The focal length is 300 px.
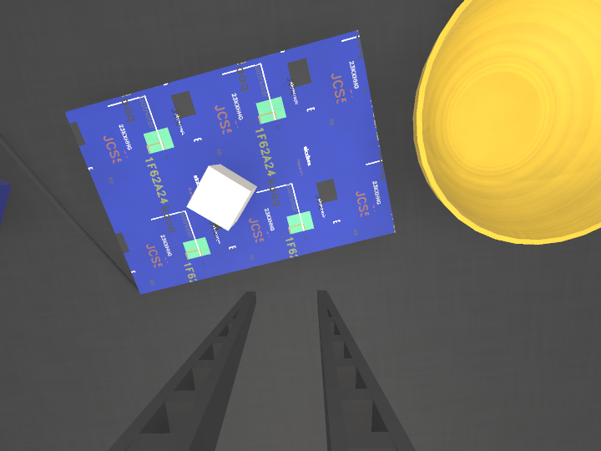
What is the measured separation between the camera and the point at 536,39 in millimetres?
191

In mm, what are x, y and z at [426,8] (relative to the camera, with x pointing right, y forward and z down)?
(83, 197, -144)

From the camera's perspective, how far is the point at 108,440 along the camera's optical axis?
27.8 centimetres

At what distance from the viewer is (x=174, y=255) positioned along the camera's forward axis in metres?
0.214

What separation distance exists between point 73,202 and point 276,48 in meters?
0.189

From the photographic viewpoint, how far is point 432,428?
10.94 inches

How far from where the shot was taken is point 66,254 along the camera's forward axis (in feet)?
0.771

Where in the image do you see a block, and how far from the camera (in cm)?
(221,195), 17.6 cm

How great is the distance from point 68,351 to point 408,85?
348 mm

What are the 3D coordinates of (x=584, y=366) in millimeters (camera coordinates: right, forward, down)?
(252, 263, 125)

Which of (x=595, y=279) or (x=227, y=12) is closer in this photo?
(x=227, y=12)

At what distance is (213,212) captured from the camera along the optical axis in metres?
0.178

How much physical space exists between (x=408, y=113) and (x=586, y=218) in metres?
0.128

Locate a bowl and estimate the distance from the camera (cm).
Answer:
(515, 119), 21.0 cm

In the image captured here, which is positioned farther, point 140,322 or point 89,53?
point 140,322

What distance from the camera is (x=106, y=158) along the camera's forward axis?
198 millimetres

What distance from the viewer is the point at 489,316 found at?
25.1 cm

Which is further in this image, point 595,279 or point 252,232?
point 595,279

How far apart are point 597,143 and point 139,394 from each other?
0.405m

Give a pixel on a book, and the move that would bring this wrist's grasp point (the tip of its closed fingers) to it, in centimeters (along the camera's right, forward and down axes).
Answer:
(256,134), offset (-2.3, 6.4, -9.1)
